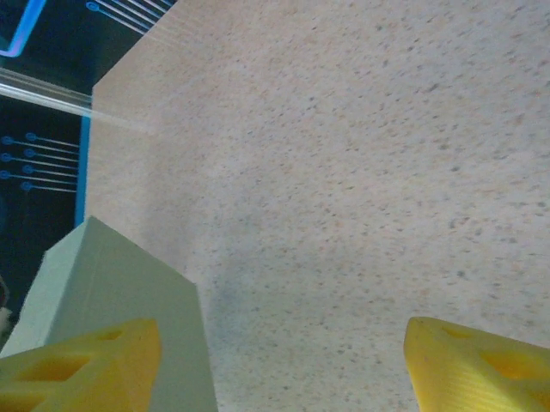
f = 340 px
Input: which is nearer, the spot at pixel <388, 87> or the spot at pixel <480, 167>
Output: The spot at pixel <480, 167>
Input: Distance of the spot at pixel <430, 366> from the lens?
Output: 8.0 cm
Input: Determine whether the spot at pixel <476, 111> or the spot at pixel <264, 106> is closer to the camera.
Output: The spot at pixel <476, 111>
